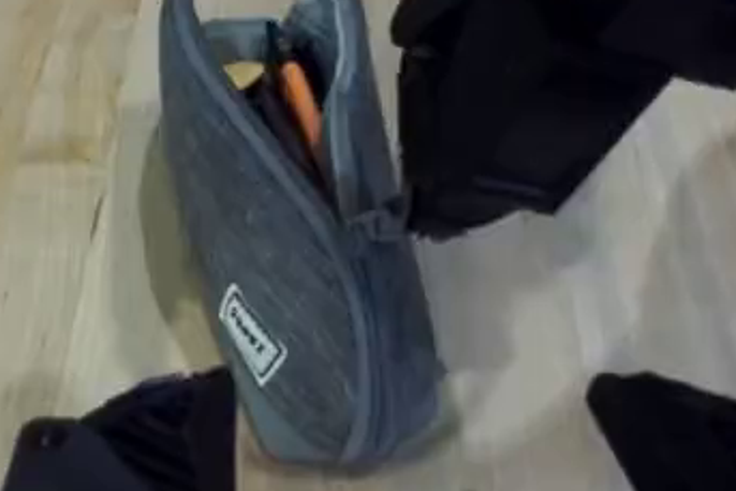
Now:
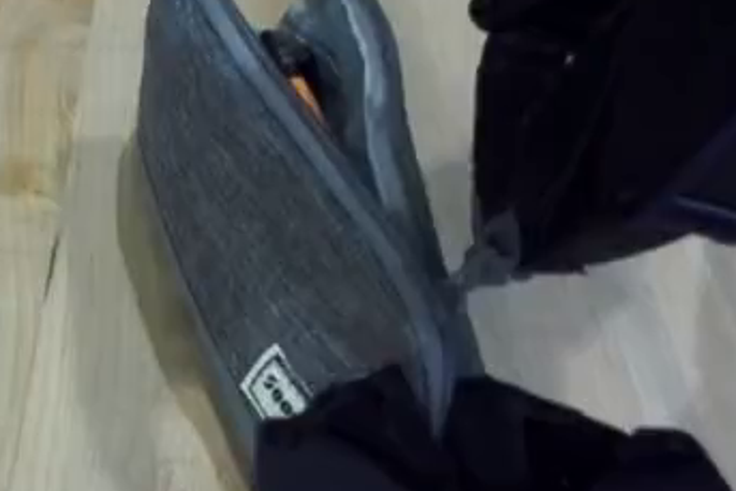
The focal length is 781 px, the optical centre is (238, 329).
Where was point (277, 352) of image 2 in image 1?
[235, 290]
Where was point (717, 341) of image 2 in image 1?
[662, 281]
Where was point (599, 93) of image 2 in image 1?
[441, 92]
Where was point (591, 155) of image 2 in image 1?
[438, 138]
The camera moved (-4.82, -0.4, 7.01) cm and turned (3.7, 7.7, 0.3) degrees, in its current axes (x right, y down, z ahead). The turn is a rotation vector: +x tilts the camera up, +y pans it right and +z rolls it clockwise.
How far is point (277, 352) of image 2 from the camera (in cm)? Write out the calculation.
Same point in image 1: (235, 290)
Lens distortion: small
Corrected for the turn = (235, 290) rotated by (-3.7, -7.7, -0.3) degrees = (129, 341)
Disparity in x = 129 - 277 = -148 px
Pixels from centre = 129 - 238 = -109 px
Depth = (focal length × move right - pixels from centre × move ahead) / disparity = (781 × (-4.82) - (-109) × 7.01) / (-148) = (-3764.42 - (-764.09)) / (-148) = -3000.33 / (-148) = 20.3 cm
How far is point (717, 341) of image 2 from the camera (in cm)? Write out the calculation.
Same point in image 1: (662, 281)
Lens distortion: small
Corrected for the turn = (662, 281) rotated by (-3.7, -7.7, -0.3) degrees = (534, 331)
Disparity in x = 534 - 717 = -183 px
Pixels from centre = 534 - 238 = 296 px
Depth = (focal length × move right - pixels from centre × move ahead) / disparity = (781 × (-4.82) - 296 × 7.01) / (-183) = (-3764.42 - 2074.96) / (-183) = -5839.38 / (-183) = 31.9 cm
